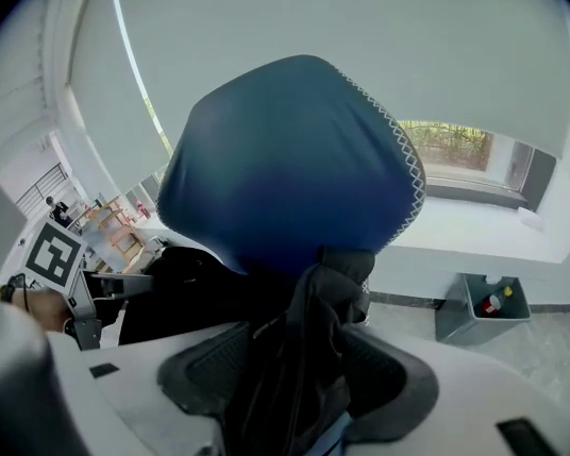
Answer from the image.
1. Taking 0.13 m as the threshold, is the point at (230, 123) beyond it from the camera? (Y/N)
Y
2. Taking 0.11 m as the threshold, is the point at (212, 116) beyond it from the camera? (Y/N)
Y
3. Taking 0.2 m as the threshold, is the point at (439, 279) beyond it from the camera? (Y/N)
Y
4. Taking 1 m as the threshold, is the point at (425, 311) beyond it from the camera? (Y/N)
N
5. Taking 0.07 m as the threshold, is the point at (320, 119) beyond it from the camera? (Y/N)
Y
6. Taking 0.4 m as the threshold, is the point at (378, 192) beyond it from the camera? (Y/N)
N
